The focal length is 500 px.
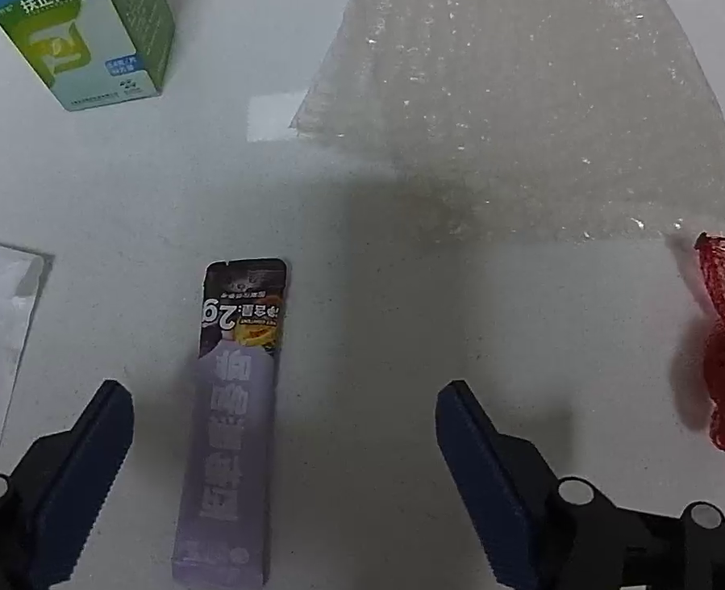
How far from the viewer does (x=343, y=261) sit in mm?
159

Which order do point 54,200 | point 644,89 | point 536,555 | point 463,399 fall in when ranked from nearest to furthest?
point 536,555 → point 463,399 → point 54,200 → point 644,89

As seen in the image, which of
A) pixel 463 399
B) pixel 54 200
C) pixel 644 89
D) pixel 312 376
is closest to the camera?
pixel 463 399

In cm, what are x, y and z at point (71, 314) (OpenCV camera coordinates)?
(-10.1, 0.8, 15.2)

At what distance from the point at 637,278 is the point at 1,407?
0.230 m

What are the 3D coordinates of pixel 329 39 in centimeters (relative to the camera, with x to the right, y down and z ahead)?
(-1.2, -10.9, 19.4)

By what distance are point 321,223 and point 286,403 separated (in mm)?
60

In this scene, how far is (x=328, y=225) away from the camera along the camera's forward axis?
0.537ft

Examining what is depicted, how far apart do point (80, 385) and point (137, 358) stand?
2.3cm

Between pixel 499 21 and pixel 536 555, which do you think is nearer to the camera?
pixel 536 555

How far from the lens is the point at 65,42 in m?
0.144

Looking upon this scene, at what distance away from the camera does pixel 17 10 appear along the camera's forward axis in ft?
0.403

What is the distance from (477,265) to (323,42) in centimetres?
11.6

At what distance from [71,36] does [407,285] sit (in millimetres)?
152

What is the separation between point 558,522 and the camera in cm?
7.2

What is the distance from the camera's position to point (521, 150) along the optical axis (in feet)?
0.572

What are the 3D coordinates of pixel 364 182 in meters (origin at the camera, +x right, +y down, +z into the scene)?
(0.001, -0.039, 0.169)

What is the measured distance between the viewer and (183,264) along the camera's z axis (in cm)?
15.9

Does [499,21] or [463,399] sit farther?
[499,21]

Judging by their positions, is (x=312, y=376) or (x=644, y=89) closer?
(x=312, y=376)

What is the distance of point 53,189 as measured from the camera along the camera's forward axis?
0.555 feet

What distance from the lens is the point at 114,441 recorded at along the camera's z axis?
9.3 centimetres

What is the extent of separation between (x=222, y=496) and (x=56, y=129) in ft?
0.555
